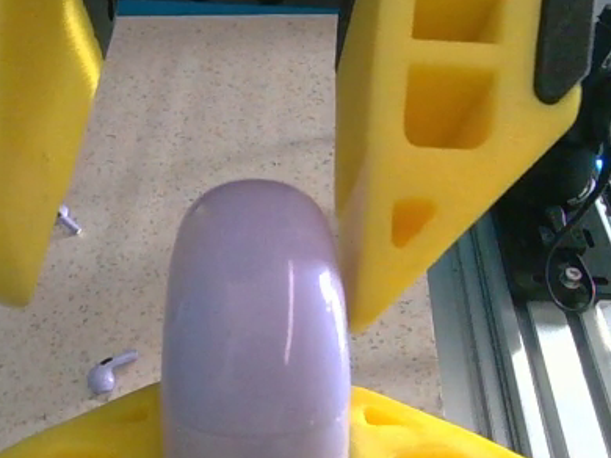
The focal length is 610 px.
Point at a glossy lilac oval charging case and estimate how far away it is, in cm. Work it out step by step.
Pixel: (256, 388)
Edges: (162, 377), (350, 377)
Size in pixels = 350 - 162 = 188 px
Actual size ≈ 1.8 cm
Distance from the camera = focal length × actual size / size in pixels = 610 × 1.8 / 188 = 5.8 cm
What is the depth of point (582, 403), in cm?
33.4
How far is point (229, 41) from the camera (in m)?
0.62
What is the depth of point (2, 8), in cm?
7.3
